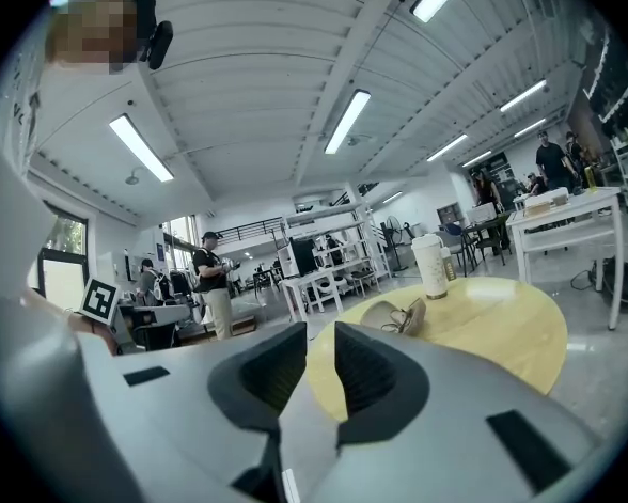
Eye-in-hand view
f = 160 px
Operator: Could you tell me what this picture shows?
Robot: It shows a wide-angle view past dark gripper jaws toward a round yellow table with a pale tumbler and a shoe on it, in a bright workshop-like room with people and tables in the background.
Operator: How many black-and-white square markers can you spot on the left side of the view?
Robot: There is one black-and-white square marker on the left.
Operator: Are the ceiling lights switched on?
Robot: Yes, they are lit.
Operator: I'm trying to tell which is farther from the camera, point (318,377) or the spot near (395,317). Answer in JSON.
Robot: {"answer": "spot near (395,317)"}
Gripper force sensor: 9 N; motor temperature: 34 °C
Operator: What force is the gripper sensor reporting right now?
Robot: The gripper force sensor is reporting 9 N.
